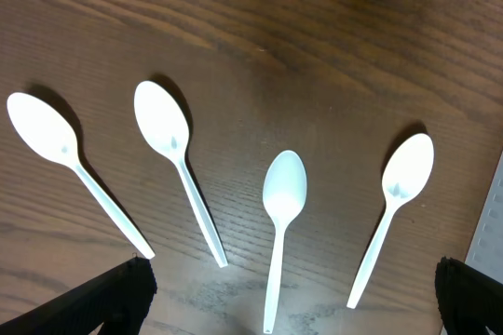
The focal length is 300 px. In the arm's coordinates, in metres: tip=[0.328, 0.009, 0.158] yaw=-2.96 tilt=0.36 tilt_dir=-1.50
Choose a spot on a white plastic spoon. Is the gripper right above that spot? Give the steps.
White plastic spoon: at (285, 182)
Where the gripper would land: (281, 188)
Gap right in the image ≈ 0.003 m
Gap up in the image ≈ 0.005 m
Image right, in the arm's axes = (cos(yaw), sin(yaw)) = (cos(-2.96), sin(-2.96)) = (-0.984, -0.181)
Image up, in the arm's axes = (-sin(yaw), cos(yaw)) = (0.181, -0.984)
Move = gap right × image right + gap up × image up = 0.003 × (-0.984, -0.181) + 0.005 × (0.181, -0.984) = (-0.002, -0.005) m
Goal = tip + move = (0.328, 0.009) + (-0.002, -0.005) = (0.326, 0.004) m
Length of the move = √((-0.002)² + (-0.005)²) = 0.005 m
Lined up (within 0.02 m)? 0.005 < 0.02, so yes
